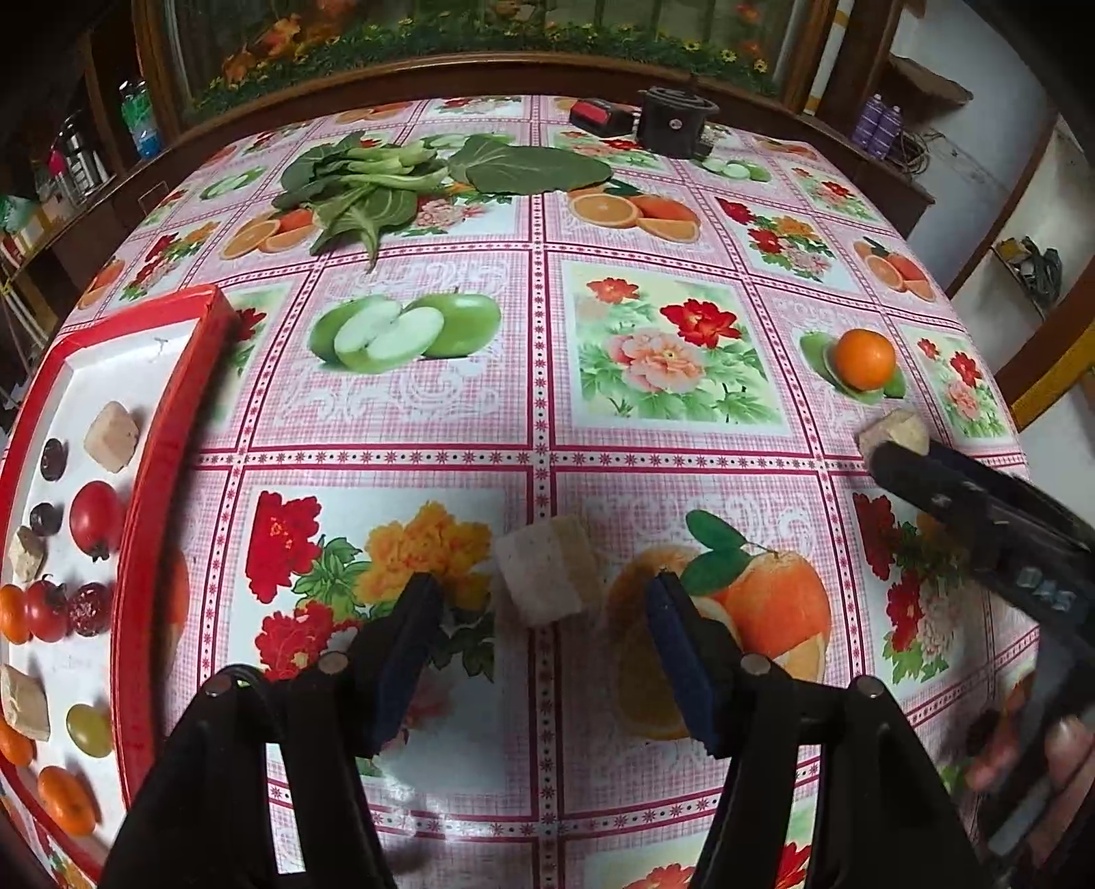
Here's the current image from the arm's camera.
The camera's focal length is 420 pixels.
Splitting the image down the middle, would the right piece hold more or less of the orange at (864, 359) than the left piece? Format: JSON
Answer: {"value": "more"}
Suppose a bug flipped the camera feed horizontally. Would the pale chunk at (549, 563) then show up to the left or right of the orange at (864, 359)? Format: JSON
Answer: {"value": "right"}
